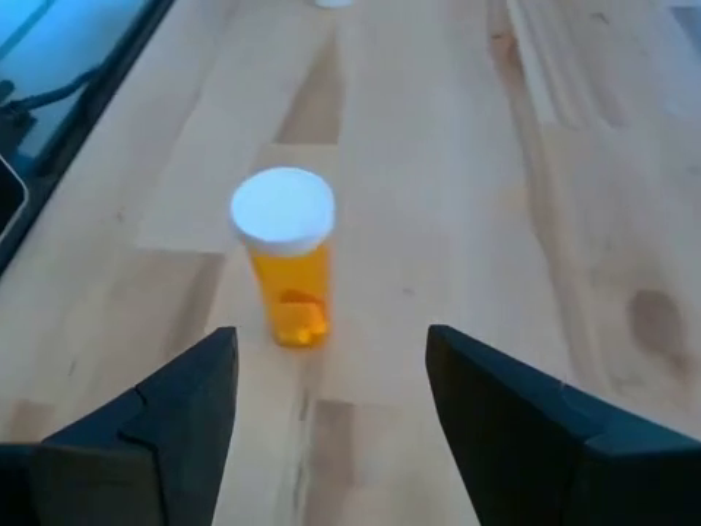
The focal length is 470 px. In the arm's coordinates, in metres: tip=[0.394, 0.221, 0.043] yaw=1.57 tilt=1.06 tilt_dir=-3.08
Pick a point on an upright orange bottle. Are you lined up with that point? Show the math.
Upright orange bottle: pixel (286, 256)
Going straight down, the gripper lands at: (347, 425)
Gap right in the picture ≈ -0.012 m
Gap up in the picture ≈ 0.022 m
Picture right, in the arm's axes = (cos(yaw), sin(yaw)) = (cos(1.57), sin(1.57)) = (0.001, 1.000)
Picture up, in the arm's axes = (-sin(yaw), cos(yaw)) = (-1.000, 0.001)
Move = gap right * picture right + gap up * picture up = -0.012 * (0.001, 1.000) + 0.022 * (-1.000, 0.001) = (-0.022, -0.012) m
Target = tip + move = (0.394, 0.221) + (-0.022, -0.012) = (0.372, 0.209) m
Distance to move = sqrt((-0.022)^2 + (-0.012)^2) = 0.025 m
Lined up (within 0.02 m)? 0.025 >= 0.02, so no
